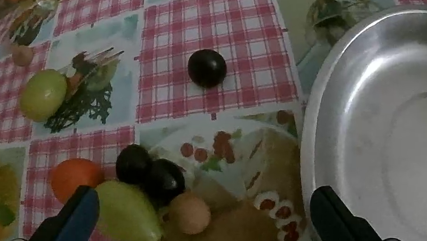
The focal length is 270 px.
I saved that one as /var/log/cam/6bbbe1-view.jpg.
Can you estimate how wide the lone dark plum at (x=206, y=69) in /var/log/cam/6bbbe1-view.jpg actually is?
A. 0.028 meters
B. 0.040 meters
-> A.
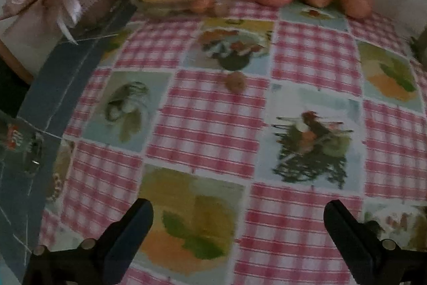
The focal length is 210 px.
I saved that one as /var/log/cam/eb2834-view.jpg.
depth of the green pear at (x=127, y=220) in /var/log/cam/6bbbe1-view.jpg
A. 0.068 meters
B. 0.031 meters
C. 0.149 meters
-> C.
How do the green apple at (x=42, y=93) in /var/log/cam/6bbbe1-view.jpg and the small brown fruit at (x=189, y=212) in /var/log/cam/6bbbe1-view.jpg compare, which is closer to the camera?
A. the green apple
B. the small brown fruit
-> B.
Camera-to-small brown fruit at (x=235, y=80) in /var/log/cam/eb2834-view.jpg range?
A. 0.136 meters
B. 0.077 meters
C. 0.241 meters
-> C.
